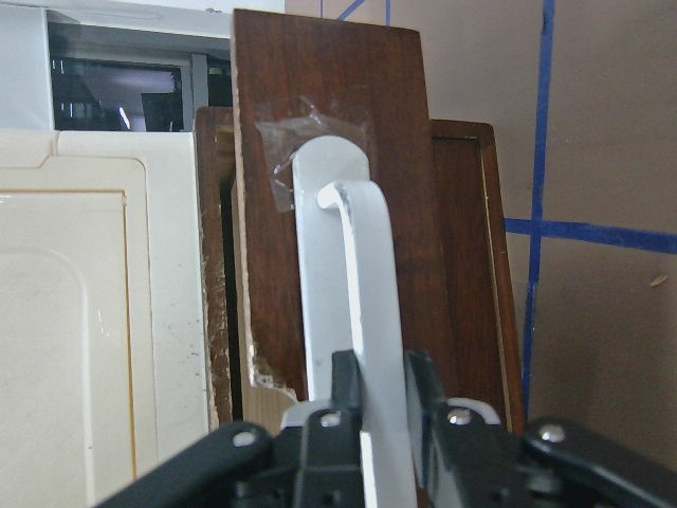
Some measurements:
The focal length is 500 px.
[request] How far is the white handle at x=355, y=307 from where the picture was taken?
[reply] 0.148 m.
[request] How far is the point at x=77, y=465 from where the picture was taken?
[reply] 0.255 m.
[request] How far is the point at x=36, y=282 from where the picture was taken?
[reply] 0.259 m.
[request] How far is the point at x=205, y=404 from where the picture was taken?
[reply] 0.277 m.
